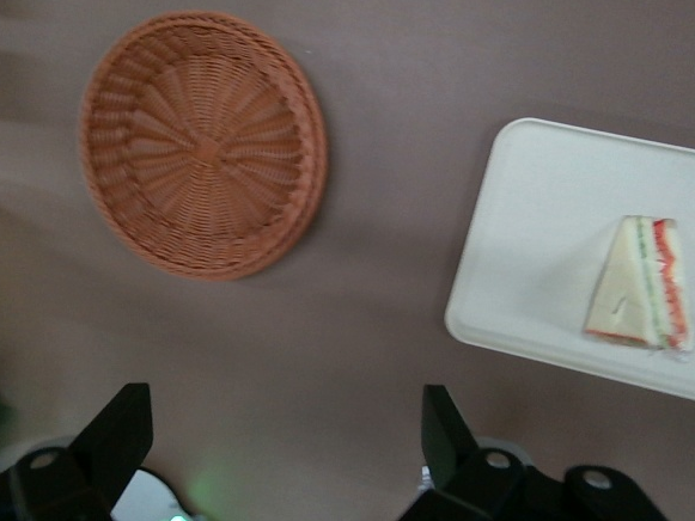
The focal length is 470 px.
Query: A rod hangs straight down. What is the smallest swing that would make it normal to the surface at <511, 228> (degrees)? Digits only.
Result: 0
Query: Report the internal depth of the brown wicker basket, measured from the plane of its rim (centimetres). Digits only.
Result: 4.5
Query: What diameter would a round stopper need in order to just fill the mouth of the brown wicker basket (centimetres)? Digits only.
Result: 27.3
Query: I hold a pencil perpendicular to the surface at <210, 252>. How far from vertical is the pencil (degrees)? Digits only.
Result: 51
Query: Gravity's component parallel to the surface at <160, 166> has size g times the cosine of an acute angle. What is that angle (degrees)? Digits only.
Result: 88
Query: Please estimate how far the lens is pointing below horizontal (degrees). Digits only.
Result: 73
